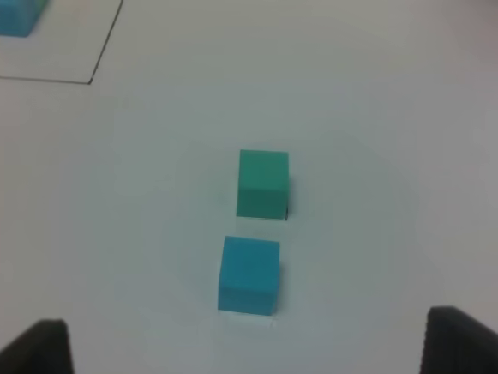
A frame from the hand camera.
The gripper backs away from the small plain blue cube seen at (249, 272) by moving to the left.
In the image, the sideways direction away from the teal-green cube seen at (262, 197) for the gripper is left.
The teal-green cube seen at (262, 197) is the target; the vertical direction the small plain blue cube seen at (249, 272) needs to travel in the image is up.
